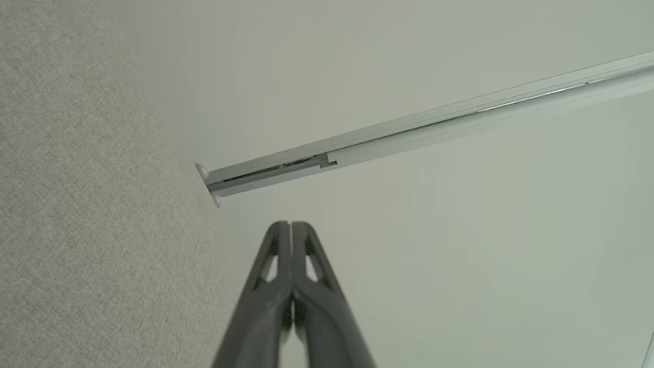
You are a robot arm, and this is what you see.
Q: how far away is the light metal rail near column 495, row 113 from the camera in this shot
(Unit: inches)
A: The distance from the camera to the light metal rail near column 495, row 113 is 28.8 inches.
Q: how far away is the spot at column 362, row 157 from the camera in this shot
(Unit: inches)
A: The distance from the camera to the spot at column 362, row 157 is 30.1 inches.
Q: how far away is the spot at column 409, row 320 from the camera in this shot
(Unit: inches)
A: The distance from the camera to the spot at column 409, row 320 is 39.7 inches.
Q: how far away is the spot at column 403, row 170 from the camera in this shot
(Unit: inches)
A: The distance from the camera to the spot at column 403, row 170 is 30.7 inches.
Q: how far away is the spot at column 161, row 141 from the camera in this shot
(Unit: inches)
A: The distance from the camera to the spot at column 161, row 141 is 13.6 inches.
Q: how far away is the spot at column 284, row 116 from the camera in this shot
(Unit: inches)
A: The distance from the camera to the spot at column 284, row 116 is 28.0 inches.
